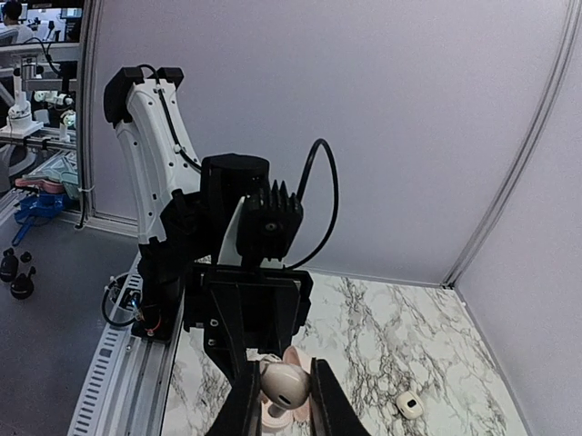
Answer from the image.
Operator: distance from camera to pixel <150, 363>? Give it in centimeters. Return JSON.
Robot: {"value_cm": 42.1}
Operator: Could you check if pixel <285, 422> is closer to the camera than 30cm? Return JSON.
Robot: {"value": true}
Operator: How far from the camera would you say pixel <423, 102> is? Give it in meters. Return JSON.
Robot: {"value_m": 0.592}
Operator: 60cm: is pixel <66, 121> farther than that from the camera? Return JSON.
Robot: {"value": true}
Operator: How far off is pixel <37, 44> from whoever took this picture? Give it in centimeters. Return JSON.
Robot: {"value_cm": 49.3}
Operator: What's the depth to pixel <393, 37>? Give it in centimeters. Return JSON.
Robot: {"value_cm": 52.0}
